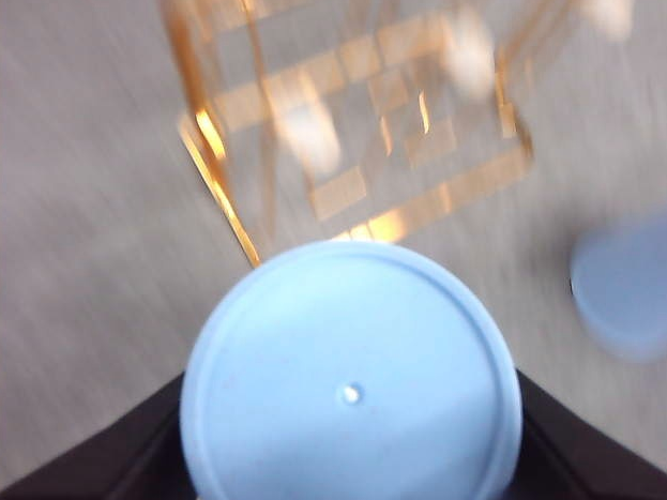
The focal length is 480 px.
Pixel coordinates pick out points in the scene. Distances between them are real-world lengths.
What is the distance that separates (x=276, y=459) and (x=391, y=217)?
0.284 m

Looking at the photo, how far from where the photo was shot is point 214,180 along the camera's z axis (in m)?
0.345

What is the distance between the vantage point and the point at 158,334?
30.9 cm

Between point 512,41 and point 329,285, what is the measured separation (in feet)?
1.328

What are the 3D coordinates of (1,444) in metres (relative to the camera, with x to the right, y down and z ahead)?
(-0.189, 0.111, 0.281)

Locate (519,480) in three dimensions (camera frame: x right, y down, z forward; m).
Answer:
(0.029, 0.036, 0.075)

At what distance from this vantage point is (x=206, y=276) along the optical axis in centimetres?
32.4

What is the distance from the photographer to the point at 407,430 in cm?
7.8

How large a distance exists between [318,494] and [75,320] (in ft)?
0.924

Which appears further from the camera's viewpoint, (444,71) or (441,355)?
(444,71)

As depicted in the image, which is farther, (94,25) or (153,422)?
(94,25)

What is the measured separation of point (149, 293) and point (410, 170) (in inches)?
7.96

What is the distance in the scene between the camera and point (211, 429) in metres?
0.076

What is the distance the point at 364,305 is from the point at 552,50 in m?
0.417

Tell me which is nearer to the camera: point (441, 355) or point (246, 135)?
point (441, 355)

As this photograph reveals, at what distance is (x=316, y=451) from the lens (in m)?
0.077

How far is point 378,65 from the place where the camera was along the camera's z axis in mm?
390

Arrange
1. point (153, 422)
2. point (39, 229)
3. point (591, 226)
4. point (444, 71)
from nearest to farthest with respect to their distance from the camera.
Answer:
point (153, 422) → point (39, 229) → point (591, 226) → point (444, 71)

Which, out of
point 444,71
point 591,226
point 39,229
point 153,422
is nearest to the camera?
point 153,422

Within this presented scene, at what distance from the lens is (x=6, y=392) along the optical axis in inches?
11.45

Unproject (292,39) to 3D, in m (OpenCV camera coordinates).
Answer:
(-0.032, -0.168, 0.390)

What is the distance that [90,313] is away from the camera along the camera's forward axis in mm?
310

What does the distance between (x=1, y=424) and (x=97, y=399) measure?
0.054 m
